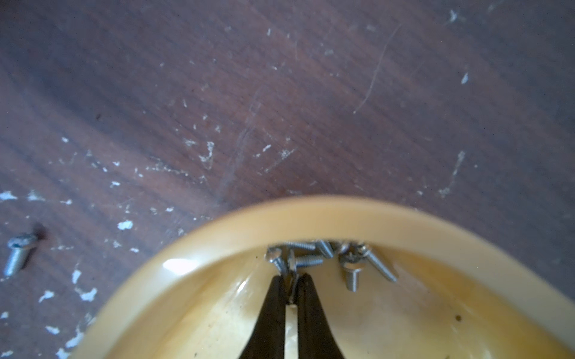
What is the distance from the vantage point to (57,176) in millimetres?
101

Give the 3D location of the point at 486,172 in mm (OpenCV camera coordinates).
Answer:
(90, -1, 91)

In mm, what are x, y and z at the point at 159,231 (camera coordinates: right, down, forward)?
(-64, 26, 101)

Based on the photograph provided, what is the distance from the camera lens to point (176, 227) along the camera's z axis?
100 millimetres

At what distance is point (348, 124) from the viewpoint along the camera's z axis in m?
0.093

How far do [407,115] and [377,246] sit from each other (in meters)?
0.058

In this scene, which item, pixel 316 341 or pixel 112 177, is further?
pixel 112 177

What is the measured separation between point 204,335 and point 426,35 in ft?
0.556

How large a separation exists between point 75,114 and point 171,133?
49 mm

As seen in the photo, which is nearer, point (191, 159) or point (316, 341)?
point (316, 341)

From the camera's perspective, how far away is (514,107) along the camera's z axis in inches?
3.49

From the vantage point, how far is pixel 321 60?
9.1 cm

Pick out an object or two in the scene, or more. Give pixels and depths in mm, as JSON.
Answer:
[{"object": "single screw", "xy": [292, 290], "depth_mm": 96}]

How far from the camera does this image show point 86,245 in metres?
0.103

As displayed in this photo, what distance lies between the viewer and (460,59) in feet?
0.291

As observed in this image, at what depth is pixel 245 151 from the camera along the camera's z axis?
9.6 cm

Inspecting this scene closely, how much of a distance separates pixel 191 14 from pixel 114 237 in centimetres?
10.8

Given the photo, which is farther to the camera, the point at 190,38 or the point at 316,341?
the point at 190,38
